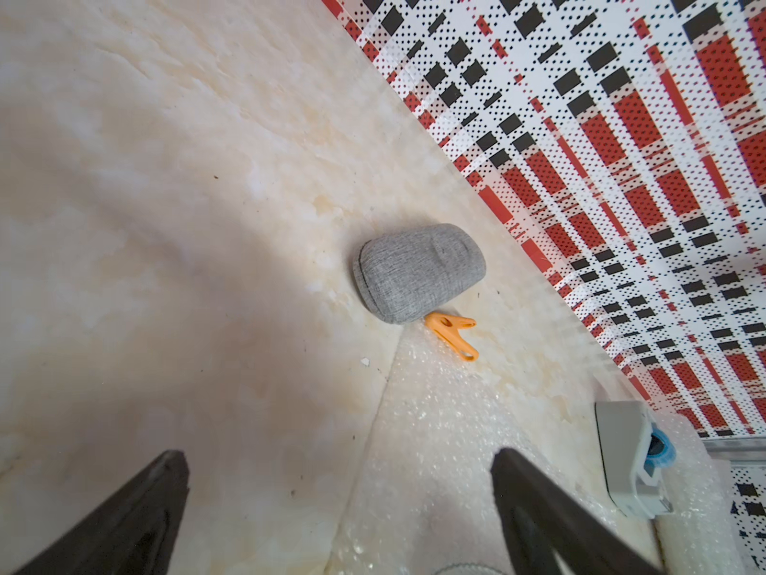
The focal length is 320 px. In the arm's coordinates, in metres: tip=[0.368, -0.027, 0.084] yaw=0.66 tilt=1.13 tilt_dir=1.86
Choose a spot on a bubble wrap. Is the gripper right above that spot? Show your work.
Bubble wrap: at (420, 520)
Spot straight below the gripper: (241, 473)
Offset right in the image ~ 0.116 m
Offset up in the image ~ -0.020 m
Image right, in the arm's axes = (cos(yaw), sin(yaw)) = (cos(0.66), sin(0.66)) = (0.790, 0.613)
Image up, in the arm's axes = (-sin(yaw), cos(yaw)) = (-0.613, 0.790)
Move = offset right * image right + offset up * image up = 0.116 * (0.790, 0.613) + (-0.020) * (-0.613, 0.790) = (0.104, 0.055) m
New position = tip + move = (0.368, -0.027) + (0.104, 0.055) = (0.472, 0.028) m
Distance to move = sqrt(0.104**2 + 0.055**2) = 0.118 m
Lined up (within 0.02 m)? 0.118 >= 0.02, so no
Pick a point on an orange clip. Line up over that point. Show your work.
Orange clip: at (443, 324)
Spot straight below the gripper: (241, 473)
Offset right in the image ~ 0.149 m
Offset up in the image ~ 0.102 m
Image right, in the arm's axes = (cos(yaw), sin(yaw)) = (cos(0.66), sin(0.66)) = (0.790, 0.613)
Image up, in the arm's axes = (-sin(yaw), cos(yaw)) = (-0.613, 0.790)
Move = offset right * image right + offset up * image up = 0.149 * (0.790, 0.613) + 0.102 * (-0.613, 0.790) = (0.055, 0.172) m
New position = tip + move = (0.368, -0.027) + (0.055, 0.172) = (0.423, 0.145) m
Distance to move = sqrt(0.055**2 + 0.172**2) = 0.181 m
Lined up to begin with (within 0.02 m)? 0.181 >= 0.02, so no
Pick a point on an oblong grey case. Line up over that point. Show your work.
Oblong grey case: at (414, 268)
Spot straight below the gripper: (241, 473)
Offset right in the image ~ 0.089 m
Offset up in the image ~ 0.116 m
Image right, in the arm's axes = (cos(yaw), sin(yaw)) = (cos(0.66), sin(0.66)) = (0.790, 0.613)
Image up, in the arm's axes = (-sin(yaw), cos(yaw)) = (-0.613, 0.790)
Move = offset right * image right + offset up * image up = 0.089 * (0.790, 0.613) + 0.116 * (-0.613, 0.790) = (-0.001, 0.146) m
New position = tip + move = (0.368, -0.027) + (-0.001, 0.146) = (0.367, 0.119) m
Distance to move = sqrt((-0.001)**2 + 0.146**2) = 0.146 m
Lined up to begin with (within 0.02 m)? 0.146 >= 0.02, so no
